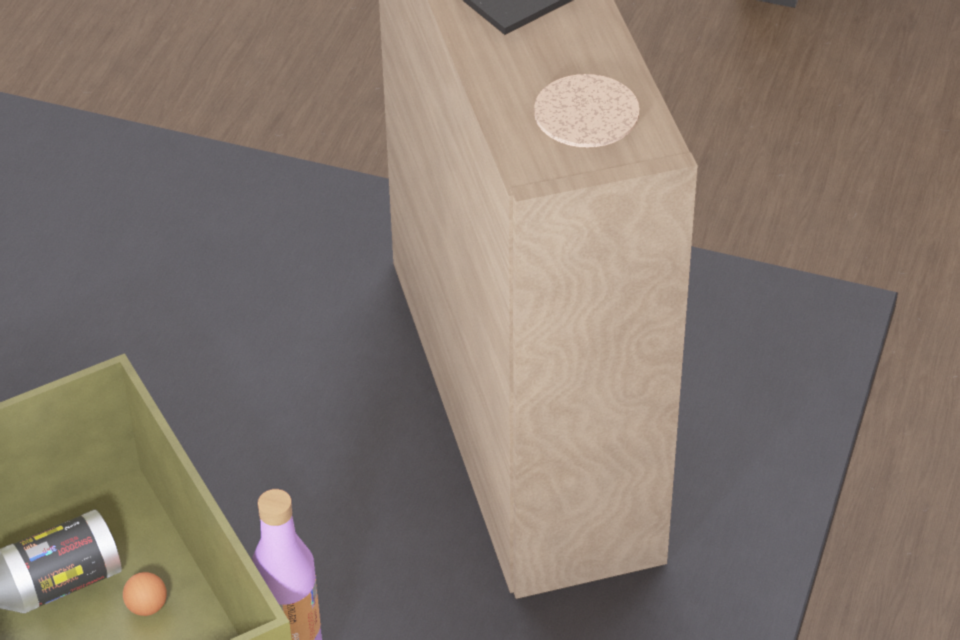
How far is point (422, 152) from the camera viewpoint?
2.307 m

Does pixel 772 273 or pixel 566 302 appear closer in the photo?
pixel 566 302

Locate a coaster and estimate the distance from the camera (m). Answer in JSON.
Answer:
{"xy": [586, 110], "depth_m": 1.999}

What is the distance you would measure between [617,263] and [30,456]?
27.17 inches

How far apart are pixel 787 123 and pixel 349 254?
61.55 inches

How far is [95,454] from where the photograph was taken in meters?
2.395

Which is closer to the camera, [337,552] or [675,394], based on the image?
[675,394]

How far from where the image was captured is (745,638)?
7.510 feet

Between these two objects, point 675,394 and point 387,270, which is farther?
point 387,270

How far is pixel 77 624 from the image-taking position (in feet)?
7.567

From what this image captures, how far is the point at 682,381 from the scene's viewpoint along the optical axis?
2.524 meters

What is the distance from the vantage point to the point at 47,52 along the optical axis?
419.9 centimetres

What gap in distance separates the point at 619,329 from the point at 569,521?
26.4 cm

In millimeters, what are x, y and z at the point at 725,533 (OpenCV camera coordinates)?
(252, 219, 2379)

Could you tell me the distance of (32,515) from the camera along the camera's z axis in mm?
2402

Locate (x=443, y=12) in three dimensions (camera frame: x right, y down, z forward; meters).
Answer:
(-0.033, -0.278, 2.099)

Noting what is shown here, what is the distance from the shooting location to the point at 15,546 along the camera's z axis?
90.27 inches

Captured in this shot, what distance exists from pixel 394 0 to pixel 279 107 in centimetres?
182.3
